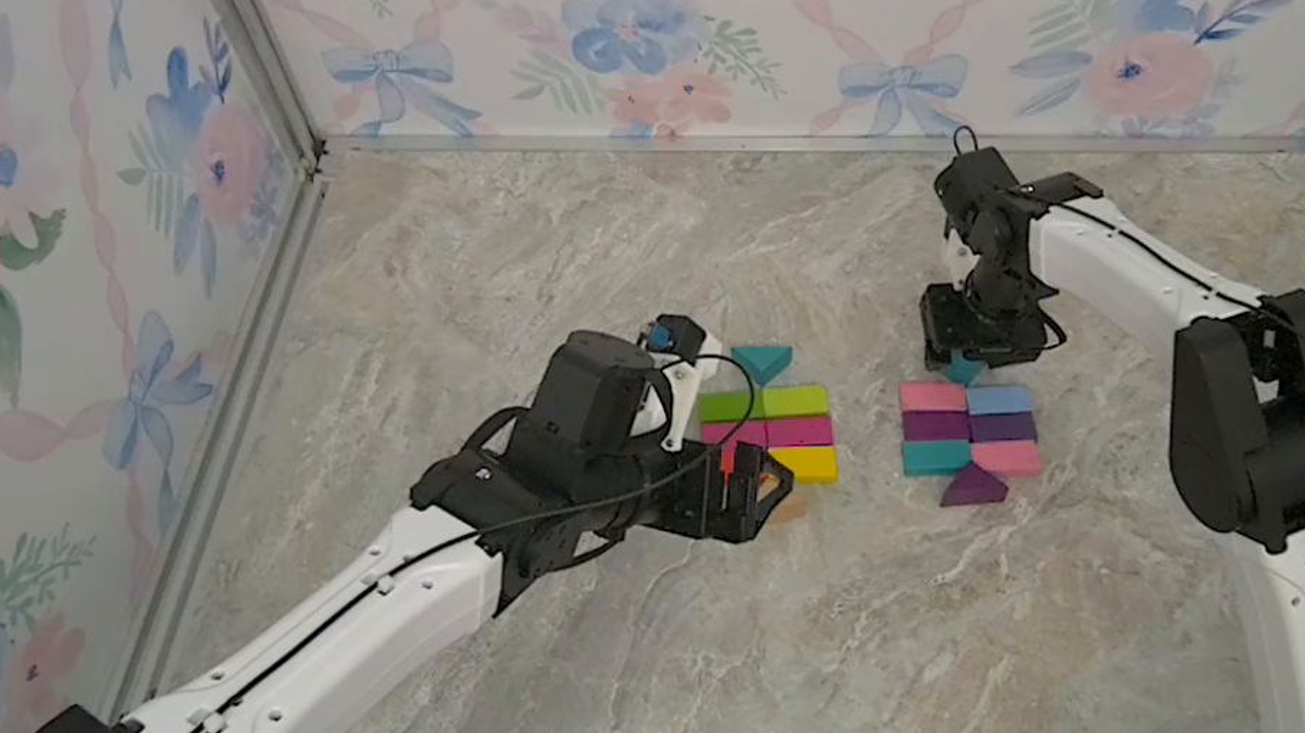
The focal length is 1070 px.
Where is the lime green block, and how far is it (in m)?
(784, 401), 1.011 m
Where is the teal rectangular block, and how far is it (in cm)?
(920, 457), 98.7 cm
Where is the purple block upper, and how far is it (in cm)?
(921, 424), 99.8 cm
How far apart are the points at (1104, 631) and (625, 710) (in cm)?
39.6
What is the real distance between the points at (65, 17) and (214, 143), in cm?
25.6
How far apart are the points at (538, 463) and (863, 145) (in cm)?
70.3
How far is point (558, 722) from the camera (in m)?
0.840
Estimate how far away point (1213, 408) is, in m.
0.608
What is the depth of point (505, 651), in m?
0.876
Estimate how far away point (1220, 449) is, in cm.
61.2
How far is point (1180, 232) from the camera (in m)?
1.159
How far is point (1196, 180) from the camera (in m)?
1.206
